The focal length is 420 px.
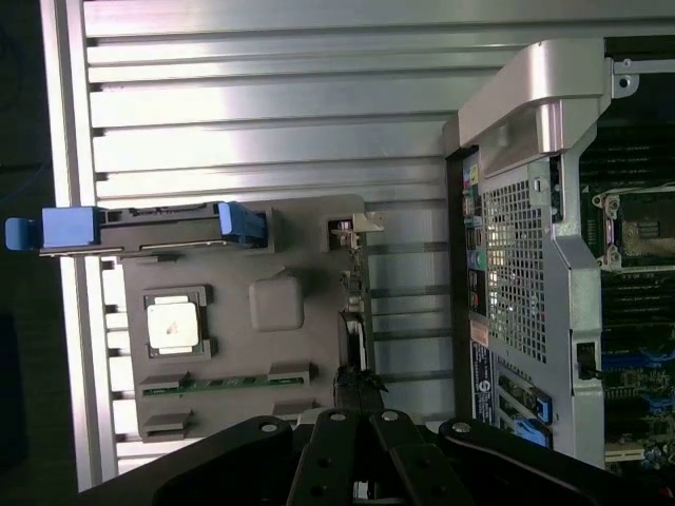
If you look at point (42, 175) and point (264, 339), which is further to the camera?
point (42, 175)

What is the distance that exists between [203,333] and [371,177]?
8.00 inches

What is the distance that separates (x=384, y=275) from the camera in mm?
380

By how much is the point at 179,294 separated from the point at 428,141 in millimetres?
257

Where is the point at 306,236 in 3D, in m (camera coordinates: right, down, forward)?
(-0.027, -0.019, 0.371)

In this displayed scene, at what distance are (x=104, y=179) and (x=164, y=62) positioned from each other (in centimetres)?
11.8

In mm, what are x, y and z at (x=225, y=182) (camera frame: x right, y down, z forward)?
(-100, -67, 372)

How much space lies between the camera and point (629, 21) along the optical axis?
37.1 centimetres

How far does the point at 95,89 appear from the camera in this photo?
37.0cm

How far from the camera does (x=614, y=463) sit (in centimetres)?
37.0

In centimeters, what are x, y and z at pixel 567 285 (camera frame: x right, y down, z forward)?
(12.0, 1.4, 21.5)

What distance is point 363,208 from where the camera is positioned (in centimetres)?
37.2

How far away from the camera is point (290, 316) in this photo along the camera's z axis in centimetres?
23.2

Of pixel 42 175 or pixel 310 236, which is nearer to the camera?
pixel 310 236

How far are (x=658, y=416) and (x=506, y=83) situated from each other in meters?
0.340

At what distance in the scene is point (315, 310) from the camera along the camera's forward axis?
0.374 meters

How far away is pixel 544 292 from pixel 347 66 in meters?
0.257

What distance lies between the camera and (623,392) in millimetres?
371

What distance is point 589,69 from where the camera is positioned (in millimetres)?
209

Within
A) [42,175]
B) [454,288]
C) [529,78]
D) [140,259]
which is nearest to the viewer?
[529,78]

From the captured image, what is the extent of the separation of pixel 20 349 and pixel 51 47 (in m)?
1.200

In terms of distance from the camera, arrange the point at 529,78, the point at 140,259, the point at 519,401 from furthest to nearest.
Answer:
1. the point at 140,259
2. the point at 519,401
3. the point at 529,78

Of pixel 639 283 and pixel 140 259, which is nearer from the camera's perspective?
pixel 140 259
